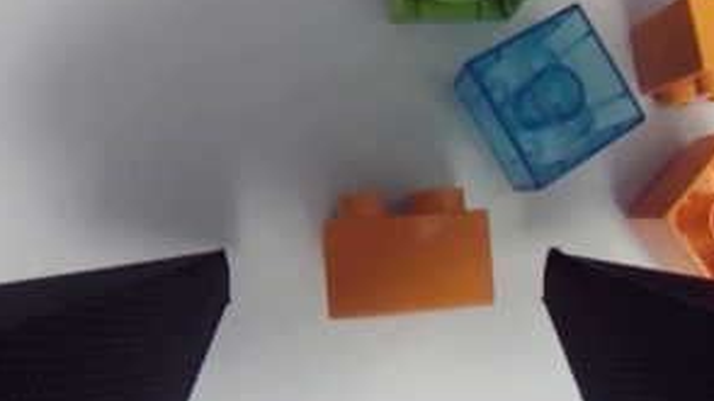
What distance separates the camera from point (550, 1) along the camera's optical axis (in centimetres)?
13.6

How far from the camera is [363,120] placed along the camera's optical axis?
0.135m

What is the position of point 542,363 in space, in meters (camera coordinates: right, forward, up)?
(0.047, 0.135, -0.044)

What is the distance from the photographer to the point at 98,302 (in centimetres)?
6.6

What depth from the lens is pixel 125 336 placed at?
0.239 feet

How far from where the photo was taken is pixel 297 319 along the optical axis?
0.135 metres

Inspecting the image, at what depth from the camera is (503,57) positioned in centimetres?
11.3

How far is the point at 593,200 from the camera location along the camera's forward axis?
0.135 m

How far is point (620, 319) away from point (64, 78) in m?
0.143

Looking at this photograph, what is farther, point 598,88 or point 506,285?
point 506,285

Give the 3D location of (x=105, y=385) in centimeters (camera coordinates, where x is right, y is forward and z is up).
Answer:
(-3.5, 6.8, -2.6)

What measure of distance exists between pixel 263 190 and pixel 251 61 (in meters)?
0.033

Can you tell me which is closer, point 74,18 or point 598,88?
point 598,88

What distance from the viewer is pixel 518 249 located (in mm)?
135

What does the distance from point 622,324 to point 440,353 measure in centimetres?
6.4

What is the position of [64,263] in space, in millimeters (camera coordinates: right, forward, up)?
(-79, 134, -19)

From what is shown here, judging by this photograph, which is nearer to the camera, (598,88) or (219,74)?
(598,88)

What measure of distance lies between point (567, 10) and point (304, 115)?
0.068 m

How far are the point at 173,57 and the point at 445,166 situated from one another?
7.5 cm

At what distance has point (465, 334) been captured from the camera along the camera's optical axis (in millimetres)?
135
